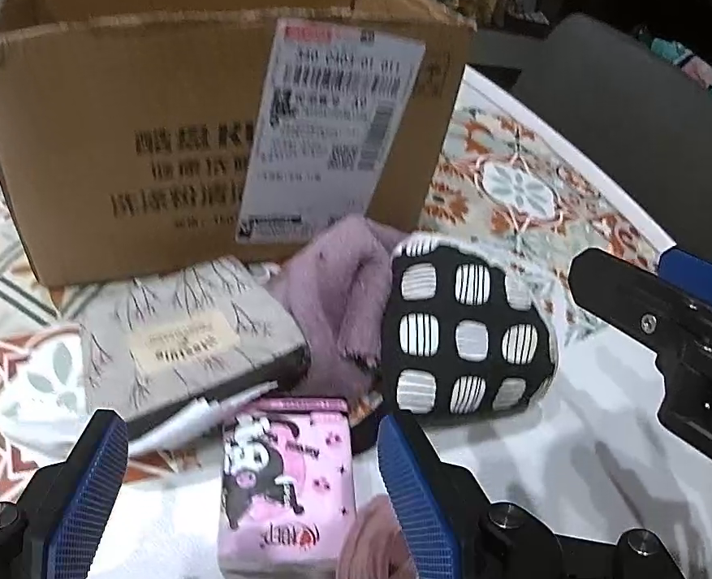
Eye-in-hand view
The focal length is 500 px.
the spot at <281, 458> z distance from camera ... 7.1 inches.
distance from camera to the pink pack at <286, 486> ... 6.9 inches.
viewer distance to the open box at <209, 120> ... 8.1 inches.
